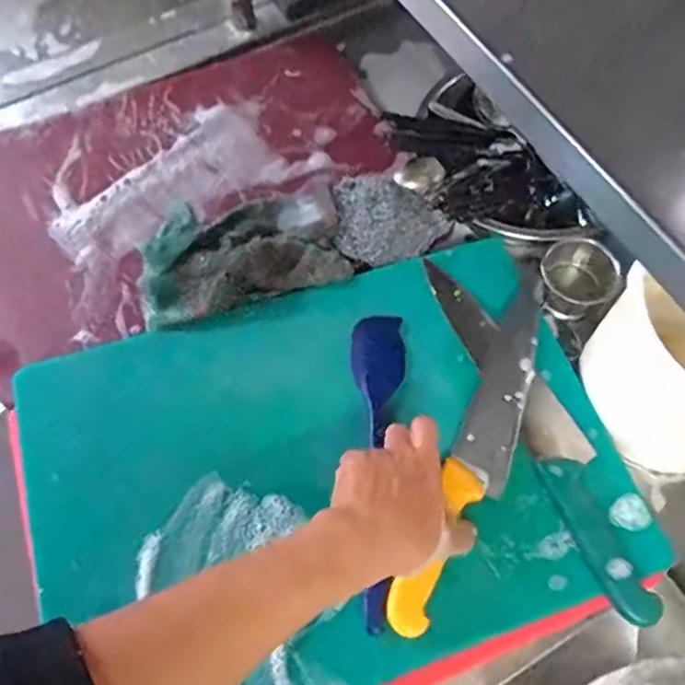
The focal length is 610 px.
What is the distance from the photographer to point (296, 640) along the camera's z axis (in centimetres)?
47.0

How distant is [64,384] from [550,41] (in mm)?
499

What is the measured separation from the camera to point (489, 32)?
1.491ft

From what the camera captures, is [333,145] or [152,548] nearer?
[152,548]

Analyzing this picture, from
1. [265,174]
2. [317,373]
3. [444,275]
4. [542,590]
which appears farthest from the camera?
[265,174]

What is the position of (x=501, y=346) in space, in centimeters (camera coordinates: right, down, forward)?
(15.1, 0.4, 58.3)

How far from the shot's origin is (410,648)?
1.540 feet

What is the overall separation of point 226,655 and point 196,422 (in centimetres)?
24.6

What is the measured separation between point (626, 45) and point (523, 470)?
0.342 metres

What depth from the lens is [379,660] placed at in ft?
1.529

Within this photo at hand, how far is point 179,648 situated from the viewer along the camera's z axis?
333 millimetres

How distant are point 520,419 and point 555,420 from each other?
1.26 inches

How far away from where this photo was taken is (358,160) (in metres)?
0.713

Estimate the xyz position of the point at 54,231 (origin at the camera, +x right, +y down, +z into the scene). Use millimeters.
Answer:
(-312, -120, 663)

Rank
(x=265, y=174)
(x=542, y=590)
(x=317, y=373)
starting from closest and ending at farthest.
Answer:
(x=542, y=590)
(x=317, y=373)
(x=265, y=174)

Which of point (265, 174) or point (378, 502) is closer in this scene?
point (378, 502)

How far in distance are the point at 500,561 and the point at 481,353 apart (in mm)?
188

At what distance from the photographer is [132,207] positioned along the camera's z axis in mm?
681

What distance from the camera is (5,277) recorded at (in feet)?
2.162

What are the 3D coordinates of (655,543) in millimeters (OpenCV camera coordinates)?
(263, 169, 515)

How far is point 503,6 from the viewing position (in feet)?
1.514

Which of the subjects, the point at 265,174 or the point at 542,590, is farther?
the point at 265,174

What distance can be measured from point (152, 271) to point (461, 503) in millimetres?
374
